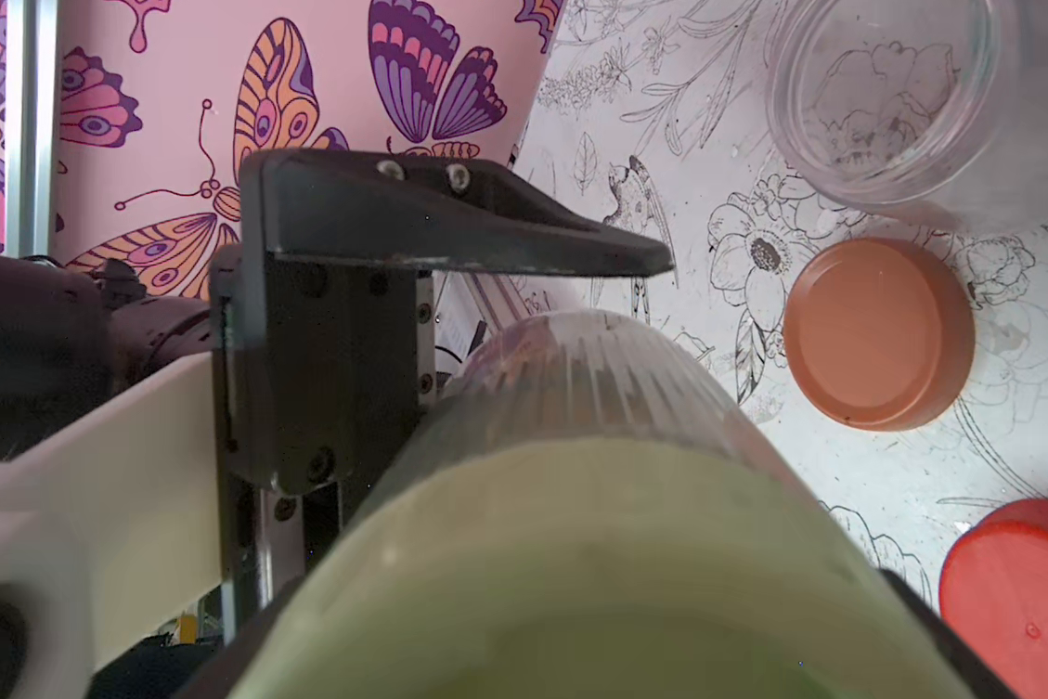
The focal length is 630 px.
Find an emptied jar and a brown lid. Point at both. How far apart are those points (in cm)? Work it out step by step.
Emptied jar: at (948, 102), depth ≈ 18.3 cm
Brown lid: at (879, 323), depth ≈ 27.8 cm
Gap in the image plane ≈ 7.4 cm
Depth gap = 27.8 − 18.3 = 9.5 cm
Distance = √(gap in the image plane² + depth gap²) = √(7.4² + 9.5²) = 12.0 cm
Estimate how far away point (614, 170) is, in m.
0.492
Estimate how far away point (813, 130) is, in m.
0.222
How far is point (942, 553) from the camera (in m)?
0.265
